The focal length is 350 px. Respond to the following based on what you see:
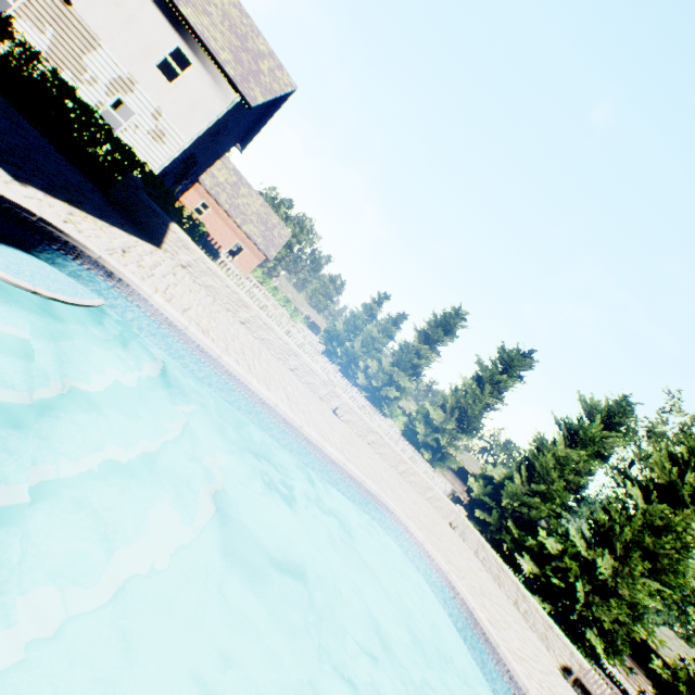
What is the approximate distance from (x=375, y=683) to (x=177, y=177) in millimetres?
24351

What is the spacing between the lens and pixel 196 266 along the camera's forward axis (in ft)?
35.9

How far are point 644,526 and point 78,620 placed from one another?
19465 millimetres

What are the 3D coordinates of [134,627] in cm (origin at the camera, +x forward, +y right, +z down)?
(447, -274, 360)

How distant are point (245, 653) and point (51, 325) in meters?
5.85

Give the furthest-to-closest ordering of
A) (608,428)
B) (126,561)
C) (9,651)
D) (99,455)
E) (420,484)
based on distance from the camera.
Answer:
1. (608,428)
2. (420,484)
3. (99,455)
4. (126,561)
5. (9,651)

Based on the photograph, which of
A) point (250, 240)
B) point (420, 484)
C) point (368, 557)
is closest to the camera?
point (368, 557)

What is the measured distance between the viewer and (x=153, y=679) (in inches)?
165

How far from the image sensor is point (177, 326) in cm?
670

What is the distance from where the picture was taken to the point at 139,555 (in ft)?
16.4

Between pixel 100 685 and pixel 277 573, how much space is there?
434 cm

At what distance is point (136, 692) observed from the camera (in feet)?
13.0

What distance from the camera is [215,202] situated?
1399 inches

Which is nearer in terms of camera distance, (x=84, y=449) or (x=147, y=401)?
(x=84, y=449)

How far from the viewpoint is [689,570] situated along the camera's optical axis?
1921 inches

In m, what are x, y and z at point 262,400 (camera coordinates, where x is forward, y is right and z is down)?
(7.70, -1.89, 1.17)

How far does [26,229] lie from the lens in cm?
501

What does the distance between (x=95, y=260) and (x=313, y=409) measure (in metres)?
7.00

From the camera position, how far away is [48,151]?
8344 millimetres

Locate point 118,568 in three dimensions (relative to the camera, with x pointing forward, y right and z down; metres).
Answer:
(4.62, -3.04, 2.94)

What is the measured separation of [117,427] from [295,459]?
391 cm

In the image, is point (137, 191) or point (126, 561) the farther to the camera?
point (137, 191)

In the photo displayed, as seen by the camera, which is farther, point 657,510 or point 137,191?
point 657,510
